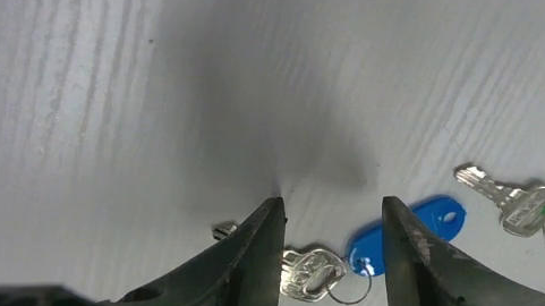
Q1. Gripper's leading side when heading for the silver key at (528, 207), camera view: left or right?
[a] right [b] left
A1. [a] right

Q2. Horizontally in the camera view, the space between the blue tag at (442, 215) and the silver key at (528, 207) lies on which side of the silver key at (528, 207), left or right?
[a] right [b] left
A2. [b] left

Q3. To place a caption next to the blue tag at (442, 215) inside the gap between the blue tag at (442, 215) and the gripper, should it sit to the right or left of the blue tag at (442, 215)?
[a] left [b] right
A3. [a] left

